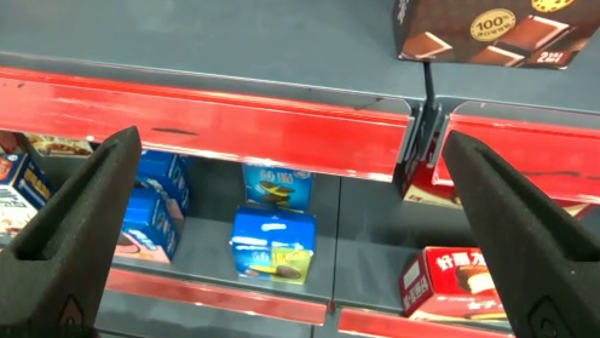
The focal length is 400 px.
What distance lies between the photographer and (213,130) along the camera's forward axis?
21.9 centimetres

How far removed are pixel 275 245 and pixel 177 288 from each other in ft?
0.612

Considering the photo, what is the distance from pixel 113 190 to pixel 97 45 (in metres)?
0.159

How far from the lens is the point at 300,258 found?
466 millimetres

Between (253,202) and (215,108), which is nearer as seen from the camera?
(215,108)

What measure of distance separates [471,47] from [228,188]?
0.439m

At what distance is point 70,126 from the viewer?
0.226 meters

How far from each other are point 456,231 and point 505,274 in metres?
0.522

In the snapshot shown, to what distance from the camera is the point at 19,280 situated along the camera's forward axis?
6.7cm

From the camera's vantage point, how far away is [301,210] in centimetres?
56.7

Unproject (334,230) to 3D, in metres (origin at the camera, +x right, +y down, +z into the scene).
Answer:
(0.047, 0.088, 0.579)

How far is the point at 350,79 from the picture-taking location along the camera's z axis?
0.699ft

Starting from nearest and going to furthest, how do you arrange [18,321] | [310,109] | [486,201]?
1. [18,321]
2. [486,201]
3. [310,109]

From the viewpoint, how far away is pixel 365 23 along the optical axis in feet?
0.781

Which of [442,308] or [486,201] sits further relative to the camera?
[442,308]

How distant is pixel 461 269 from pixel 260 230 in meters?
0.227

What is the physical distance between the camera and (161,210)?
475 mm

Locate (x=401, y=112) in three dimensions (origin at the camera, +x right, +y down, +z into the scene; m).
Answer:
(0.051, -0.029, 0.209)

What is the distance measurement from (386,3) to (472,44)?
65 millimetres

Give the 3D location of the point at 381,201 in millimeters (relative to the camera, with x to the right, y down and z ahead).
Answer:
(119, 48, 605)

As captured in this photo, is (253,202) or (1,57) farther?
(253,202)

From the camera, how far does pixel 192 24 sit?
231mm

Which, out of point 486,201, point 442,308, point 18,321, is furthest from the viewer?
point 442,308
